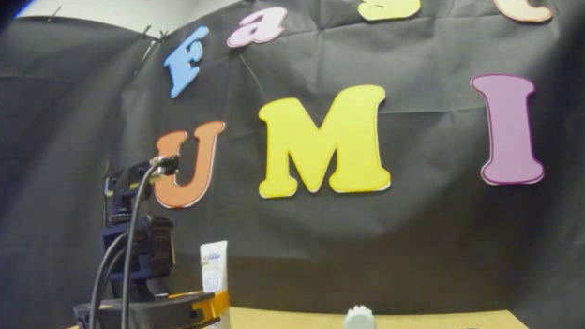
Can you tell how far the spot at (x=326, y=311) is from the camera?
70.6 cm
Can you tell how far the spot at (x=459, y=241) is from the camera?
60.0 cm
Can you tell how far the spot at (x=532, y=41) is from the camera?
56.4 cm
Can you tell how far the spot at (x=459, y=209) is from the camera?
60.2 cm
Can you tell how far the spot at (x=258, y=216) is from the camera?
83.2 cm
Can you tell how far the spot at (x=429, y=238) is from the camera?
62.8 cm
